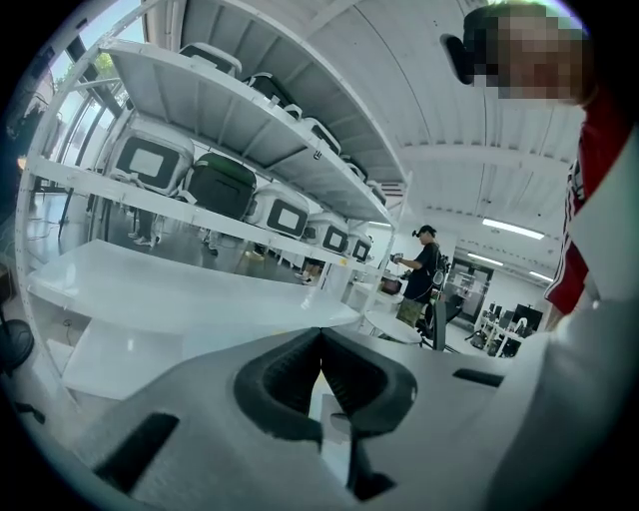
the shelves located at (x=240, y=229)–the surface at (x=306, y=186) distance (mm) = 823
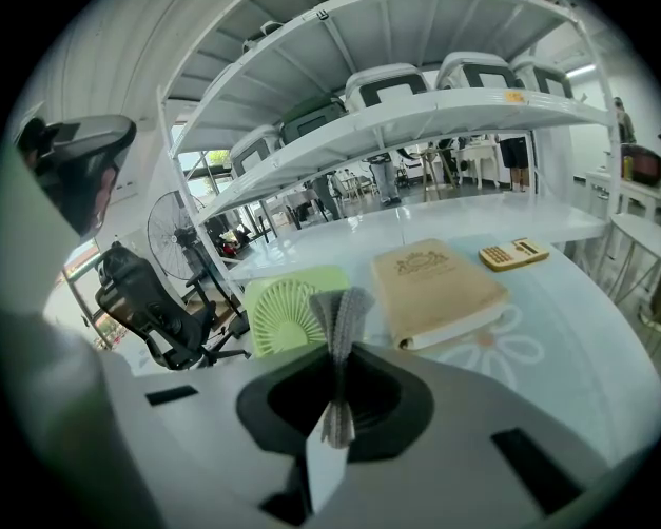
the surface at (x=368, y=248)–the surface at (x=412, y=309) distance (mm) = 362
